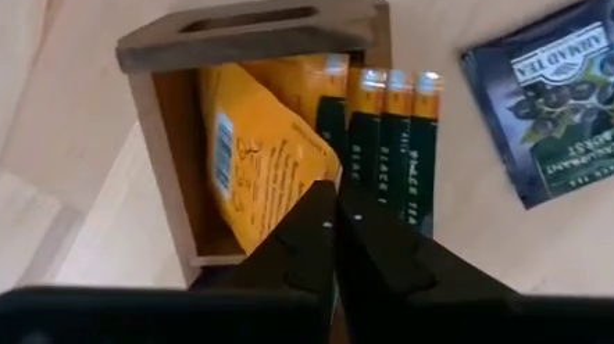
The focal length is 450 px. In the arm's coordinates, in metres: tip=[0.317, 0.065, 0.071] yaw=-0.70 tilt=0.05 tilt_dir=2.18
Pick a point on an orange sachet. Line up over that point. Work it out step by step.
Orange sachet: pixel (266, 169)
Where the gripper would land: (316, 105)
Offset right in the image ≈ -0.015 m
Offset up in the image ≈ 0.003 m
Image right, in the arm's axes = (cos(yaw), sin(yaw)) = (cos(-0.70), sin(-0.70)) = (0.765, -0.644)
Image up, in the arm's axes = (-sin(yaw), cos(yaw)) = (0.644, 0.765)
Move = offset right × image right + offset up × image up = -0.015 × (0.765, -0.644) + 0.003 × (0.644, 0.765) = (-0.010, 0.012) m
Goal = tip + move = (0.317, 0.065) + (-0.010, 0.012) = (0.307, 0.077) m
Distance to move = √((-0.010)² + 0.012²) = 0.016 m
Lined up before the move (within 0.02 m)? 0.016 < 0.02, so yes
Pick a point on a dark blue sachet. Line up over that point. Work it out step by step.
Dark blue sachet: pixel (574, 90)
Where the gripper would land: (316, 105)
Offset right in the image ≈ 0.099 m
Offset up in the image ≈ 0.009 m
Image right, in the arm's axes = (cos(yaw), sin(yaw)) = (cos(-0.70), sin(-0.70)) = (0.765, -0.644)
Image up, in the arm's axes = (-sin(yaw), cos(yaw)) = (0.644, 0.765)
Move = offset right × image right + offset up × image up = 0.099 × (0.765, -0.644) + 0.009 × (0.644, 0.765) = (0.082, -0.057) m
Goal = tip + move = (0.317, 0.065) + (0.082, -0.057) = (0.399, 0.008) m
Distance to move = √(0.082² + (-0.057)²) = 0.100 m
Lined up before the move (within 0.02 m)? 0.100 ≥ 0.02, so no
